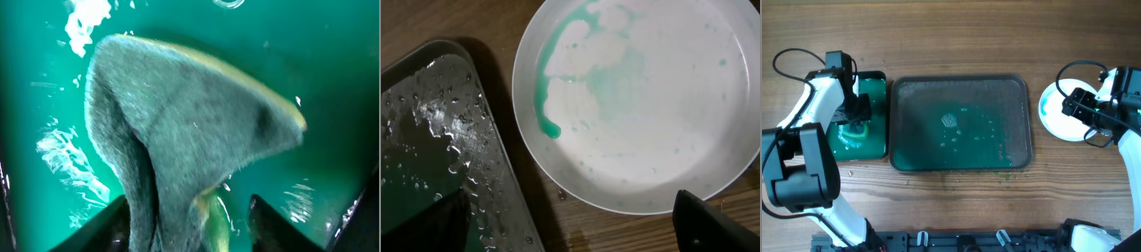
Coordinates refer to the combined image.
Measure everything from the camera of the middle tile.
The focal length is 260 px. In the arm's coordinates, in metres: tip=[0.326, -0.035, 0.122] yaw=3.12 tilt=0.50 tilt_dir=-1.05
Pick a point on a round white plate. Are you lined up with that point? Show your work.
Round white plate: pixel (663, 99)
Going straight down, the gripper lands at: (615, 146)
Offset right in the image: about 0.038 m
Offset up in the image: about 0.039 m
Image right, in the arm's axes = (cos(yaw), sin(yaw)) = (cos(3.12), sin(3.12)) = (-1.000, 0.022)
Image up, in the arm's axes = (-sin(yaw), cos(yaw)) = (-0.022, -1.000)
Move = offset right * image right + offset up * image up = 0.038 * (-1.000, 0.022) + 0.039 * (-0.022, -1.000) = (-0.039, -0.038) m
New position = tip + move = (0.326, -0.035) + (-0.039, -0.038) = (0.287, -0.073) m
Distance to move = sqrt((-0.039)^2 + (-0.038)^2) = 0.054 m
Lined up (within 0.02 m)? 0.054 >= 0.02, so no
